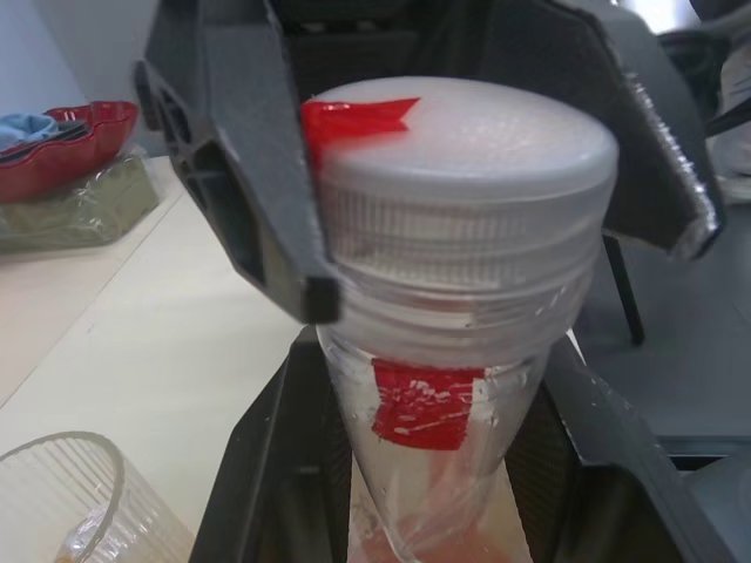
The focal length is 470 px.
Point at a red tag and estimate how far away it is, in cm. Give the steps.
Location: (426, 401)
Opposite edges: (380, 402), (469, 410)
Span in pixels = √((469 − 380)² + (410 − 402)²) = 89 px
Physical span ≈ 1.1 cm
Depth = focal length × physical span / span in pixels = 470 × 1.1 / 89 = 5.8 cm
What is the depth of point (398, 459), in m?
0.061
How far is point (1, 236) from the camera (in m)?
0.508
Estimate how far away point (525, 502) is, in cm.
6.6
